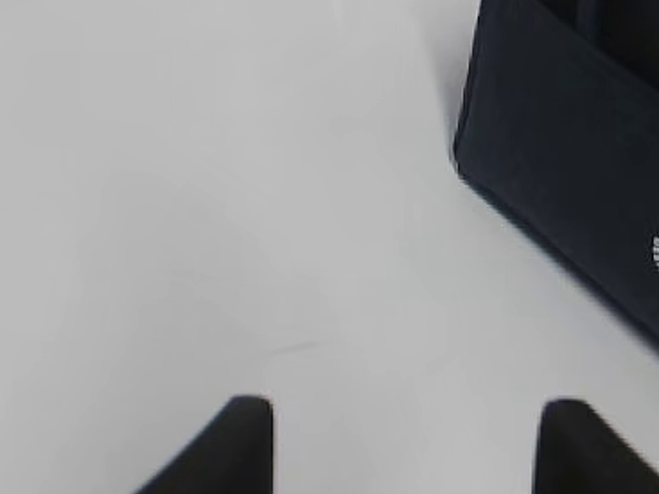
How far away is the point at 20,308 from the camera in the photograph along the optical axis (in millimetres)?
448

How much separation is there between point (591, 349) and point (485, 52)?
0.481 ft

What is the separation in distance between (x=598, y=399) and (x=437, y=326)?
0.08 meters

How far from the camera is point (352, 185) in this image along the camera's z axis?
48.2cm

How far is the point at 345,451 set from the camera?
37.9cm

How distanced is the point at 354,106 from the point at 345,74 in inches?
1.25

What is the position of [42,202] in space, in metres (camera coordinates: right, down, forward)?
(-0.156, -0.025, 0.496)

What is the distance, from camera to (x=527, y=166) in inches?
16.28

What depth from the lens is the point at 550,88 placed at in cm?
37.8

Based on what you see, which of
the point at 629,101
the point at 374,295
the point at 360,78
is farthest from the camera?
the point at 360,78

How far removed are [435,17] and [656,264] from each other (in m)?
0.28

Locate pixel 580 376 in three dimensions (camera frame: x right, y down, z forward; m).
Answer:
(0.112, 0.058, 0.391)

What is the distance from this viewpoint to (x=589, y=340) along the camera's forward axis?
0.40 m

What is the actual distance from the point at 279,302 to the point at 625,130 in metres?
0.18

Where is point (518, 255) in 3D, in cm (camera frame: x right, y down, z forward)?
(9.5, 0.5, 43.9)

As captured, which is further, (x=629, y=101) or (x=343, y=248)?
(x=343, y=248)

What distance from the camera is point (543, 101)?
1.261 feet

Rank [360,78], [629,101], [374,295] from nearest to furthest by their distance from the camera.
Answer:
[629,101], [374,295], [360,78]

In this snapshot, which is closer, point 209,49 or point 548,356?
point 548,356

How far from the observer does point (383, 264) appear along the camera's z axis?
0.44 m

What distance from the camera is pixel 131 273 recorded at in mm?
455

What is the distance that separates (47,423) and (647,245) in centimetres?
27.0
